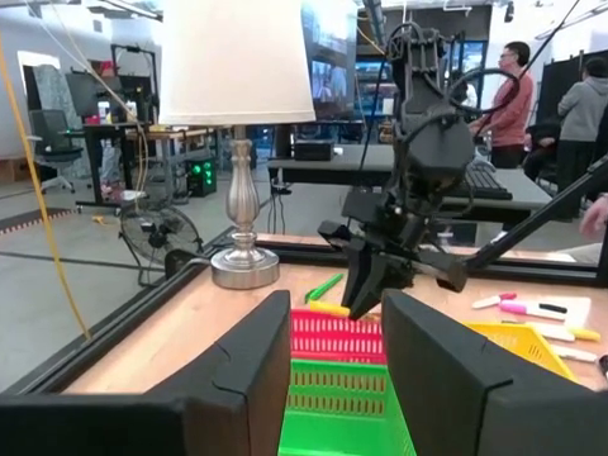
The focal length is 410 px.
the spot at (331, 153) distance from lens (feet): 5.1
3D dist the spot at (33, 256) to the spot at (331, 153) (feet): 9.8
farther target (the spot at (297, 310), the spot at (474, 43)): spot at (474, 43)
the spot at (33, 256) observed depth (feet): 10.9
